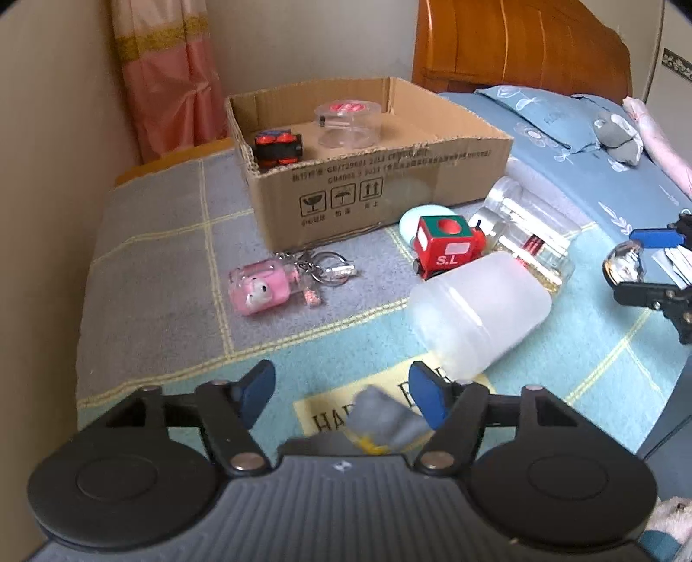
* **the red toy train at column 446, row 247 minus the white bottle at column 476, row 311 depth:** 3.6 cm
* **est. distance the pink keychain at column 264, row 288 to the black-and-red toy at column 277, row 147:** 17.0 cm
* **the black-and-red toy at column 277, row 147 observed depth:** 30.0 cm
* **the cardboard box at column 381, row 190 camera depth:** 25.0 cm
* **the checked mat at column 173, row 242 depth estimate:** 26.8 cm
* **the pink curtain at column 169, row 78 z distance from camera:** 53.0 cm
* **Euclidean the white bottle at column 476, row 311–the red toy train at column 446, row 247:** 5.6 cm
